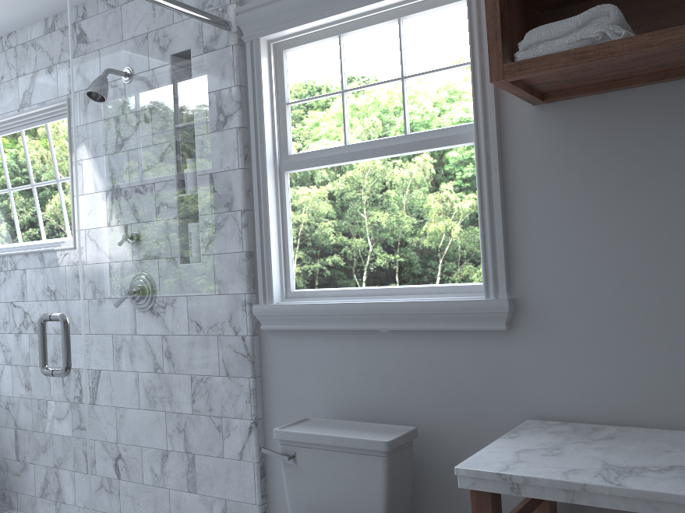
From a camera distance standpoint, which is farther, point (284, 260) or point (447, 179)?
point (447, 179)

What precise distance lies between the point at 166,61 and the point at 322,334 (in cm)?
452

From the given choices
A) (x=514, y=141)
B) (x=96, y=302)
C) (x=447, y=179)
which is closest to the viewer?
(x=514, y=141)

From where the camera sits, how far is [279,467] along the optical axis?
2643mm

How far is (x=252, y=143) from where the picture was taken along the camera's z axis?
105 inches

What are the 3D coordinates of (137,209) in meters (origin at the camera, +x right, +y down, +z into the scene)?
(-1.64, -0.38, 5.53)

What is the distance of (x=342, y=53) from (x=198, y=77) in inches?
161

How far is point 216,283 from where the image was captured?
5475 millimetres

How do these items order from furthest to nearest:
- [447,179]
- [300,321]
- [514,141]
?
1. [447,179]
2. [300,321]
3. [514,141]

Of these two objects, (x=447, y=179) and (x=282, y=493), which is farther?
(x=447, y=179)

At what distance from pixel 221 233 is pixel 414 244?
30.5 ft

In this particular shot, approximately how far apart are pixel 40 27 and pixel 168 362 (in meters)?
3.35

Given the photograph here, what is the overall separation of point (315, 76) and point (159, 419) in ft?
40.1

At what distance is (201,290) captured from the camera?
212 inches

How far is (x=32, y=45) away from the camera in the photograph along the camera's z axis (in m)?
6.07

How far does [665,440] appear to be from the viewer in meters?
1.77

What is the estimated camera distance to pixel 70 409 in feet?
15.7

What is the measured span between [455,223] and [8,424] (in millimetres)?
10915

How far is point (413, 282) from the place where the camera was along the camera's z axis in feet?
47.7

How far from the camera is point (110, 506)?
4.60 meters

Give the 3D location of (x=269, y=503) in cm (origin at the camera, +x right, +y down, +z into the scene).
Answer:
(-28, 95, 267)

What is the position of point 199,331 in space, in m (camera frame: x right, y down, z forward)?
(-1.08, 0.56, 5.22)
